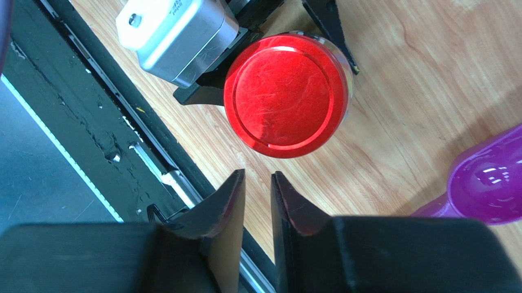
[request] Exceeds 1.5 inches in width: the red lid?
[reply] Yes.
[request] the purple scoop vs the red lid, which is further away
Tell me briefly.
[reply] The farther one is the purple scoop.
